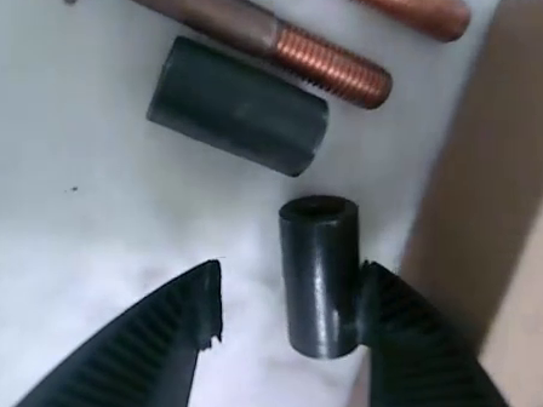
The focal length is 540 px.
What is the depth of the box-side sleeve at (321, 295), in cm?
14.2
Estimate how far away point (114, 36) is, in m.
0.13
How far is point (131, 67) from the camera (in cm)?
13.1
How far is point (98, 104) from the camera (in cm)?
13.3
